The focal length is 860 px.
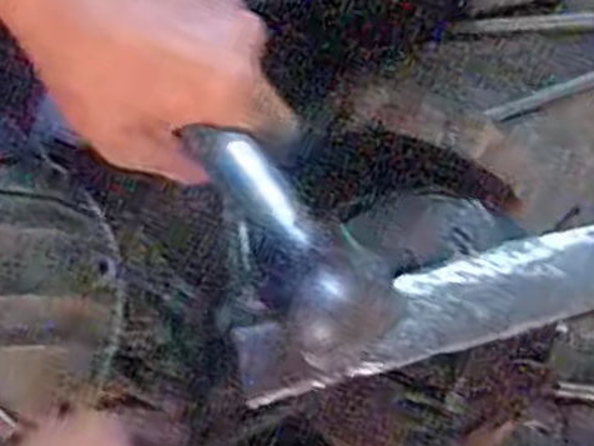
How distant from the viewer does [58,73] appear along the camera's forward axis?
35.3cm

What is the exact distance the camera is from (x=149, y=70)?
0.353 m

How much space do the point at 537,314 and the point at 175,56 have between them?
0.235 m

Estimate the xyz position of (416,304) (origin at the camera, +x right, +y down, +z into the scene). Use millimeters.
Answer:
(61, 42, 446)

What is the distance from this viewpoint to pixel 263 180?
0.359m

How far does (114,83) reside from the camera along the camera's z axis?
0.354m

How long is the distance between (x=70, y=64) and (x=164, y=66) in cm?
3.9

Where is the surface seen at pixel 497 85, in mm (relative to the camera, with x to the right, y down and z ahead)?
(192, -132, 832)

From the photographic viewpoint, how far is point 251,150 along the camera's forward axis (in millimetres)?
363

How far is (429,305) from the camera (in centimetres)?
44.6

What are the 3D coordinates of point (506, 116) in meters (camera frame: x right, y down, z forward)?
(0.201, -0.102, 0.837)

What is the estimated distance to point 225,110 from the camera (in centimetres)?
35.7

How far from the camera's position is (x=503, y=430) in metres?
0.779

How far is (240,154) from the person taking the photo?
0.361m

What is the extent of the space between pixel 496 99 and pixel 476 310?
0.430 meters

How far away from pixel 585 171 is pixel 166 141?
0.589 metres

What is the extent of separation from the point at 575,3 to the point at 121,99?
619mm
